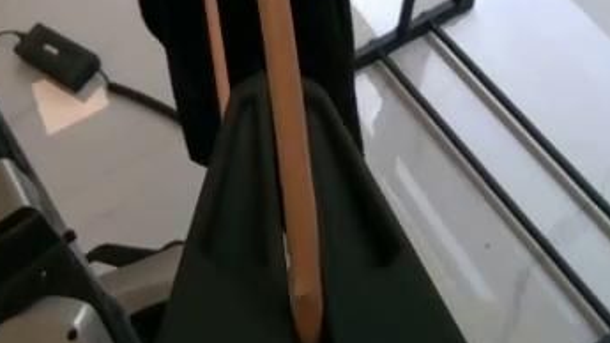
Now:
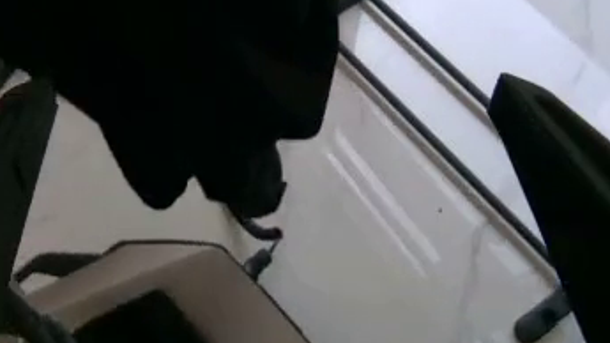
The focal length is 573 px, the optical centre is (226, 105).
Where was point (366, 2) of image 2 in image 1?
[432, 36]
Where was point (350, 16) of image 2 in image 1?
[415, 49]
